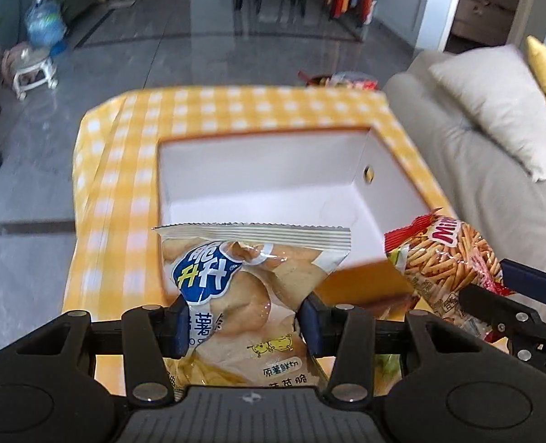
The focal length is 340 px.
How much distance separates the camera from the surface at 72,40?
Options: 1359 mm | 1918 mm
1918 mm
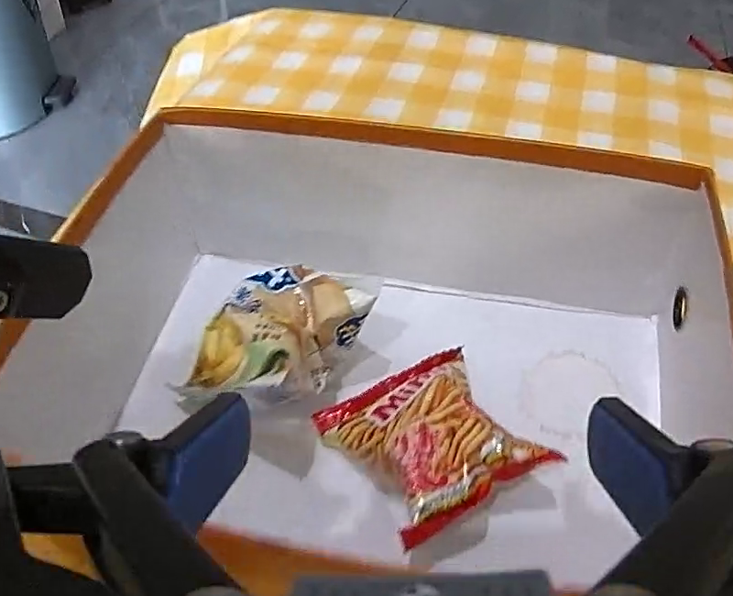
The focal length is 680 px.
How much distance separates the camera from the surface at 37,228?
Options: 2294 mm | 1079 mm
1079 mm
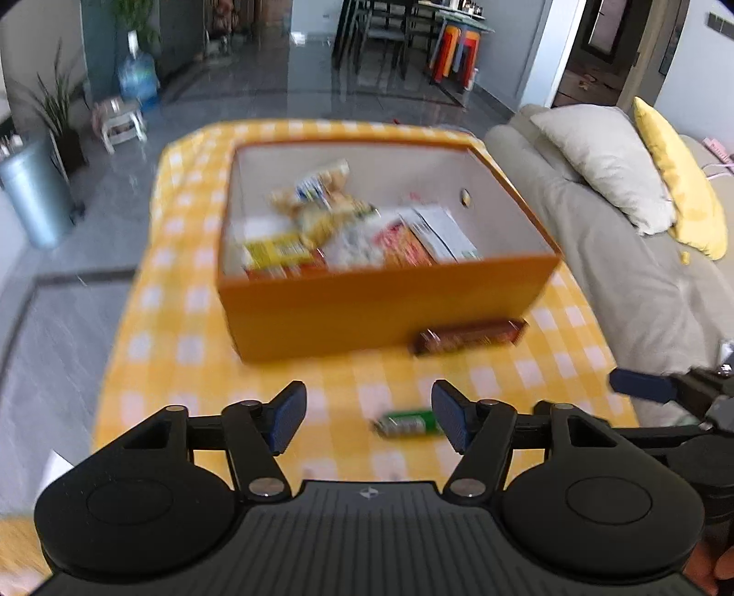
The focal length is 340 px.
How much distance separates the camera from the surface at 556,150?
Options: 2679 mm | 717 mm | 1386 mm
717 mm
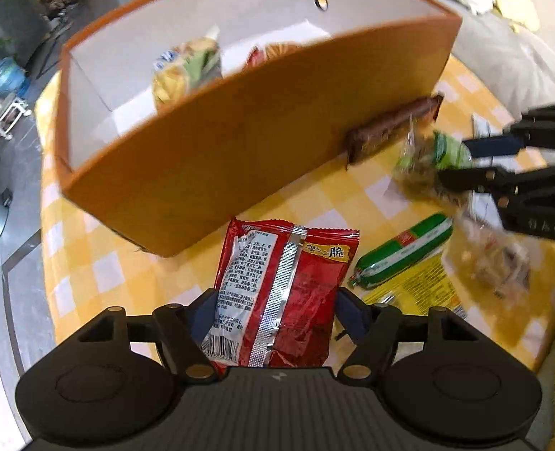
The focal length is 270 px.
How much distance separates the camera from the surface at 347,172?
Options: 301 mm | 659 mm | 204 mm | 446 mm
204 mm
